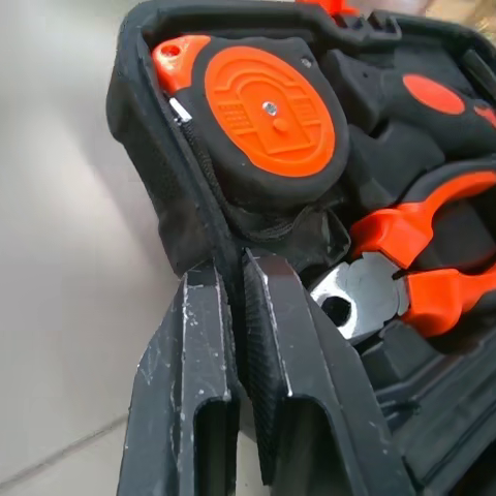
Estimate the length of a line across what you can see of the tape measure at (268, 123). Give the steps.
True size ≈ 4.7 cm
Endpoints: (217, 37), (313, 199)
Apparent size = sqrt((313 - 217)^2 + (199 - 37)^2) = 188 px
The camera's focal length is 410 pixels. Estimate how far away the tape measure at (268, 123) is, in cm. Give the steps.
Depth = focal length * true size / apparent size = 410 * 4.7 / 188 = 10.2 cm
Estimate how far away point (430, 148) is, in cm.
15.1
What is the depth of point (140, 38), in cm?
9.6
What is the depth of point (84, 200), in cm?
14.5
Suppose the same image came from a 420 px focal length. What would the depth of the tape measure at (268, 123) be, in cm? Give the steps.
Depth = focal length * true size / apparent size = 420 * 4.7 / 188 = 10.5 cm
